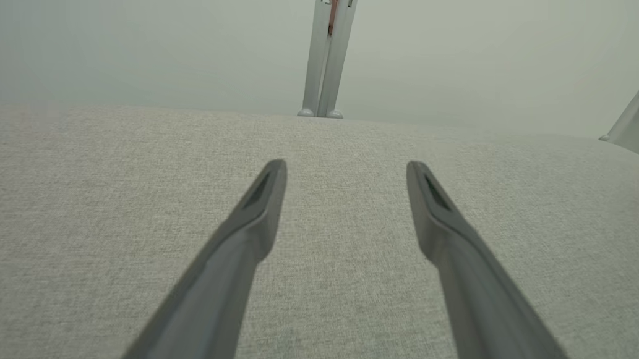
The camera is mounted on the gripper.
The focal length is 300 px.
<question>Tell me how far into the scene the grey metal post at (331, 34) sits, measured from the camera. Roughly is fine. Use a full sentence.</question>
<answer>In camera coordinates, the grey metal post at (331, 34) has a depth of 598 mm.</answer>
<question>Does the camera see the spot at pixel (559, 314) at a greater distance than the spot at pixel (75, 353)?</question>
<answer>yes</answer>
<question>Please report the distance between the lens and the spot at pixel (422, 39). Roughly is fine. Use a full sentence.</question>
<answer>The camera is separated from the spot at pixel (422, 39) by 627 mm.</answer>
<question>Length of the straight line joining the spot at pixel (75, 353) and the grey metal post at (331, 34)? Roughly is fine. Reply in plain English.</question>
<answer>Straight-line distance, the spot at pixel (75, 353) to the grey metal post at (331, 34): 608 mm.</answer>
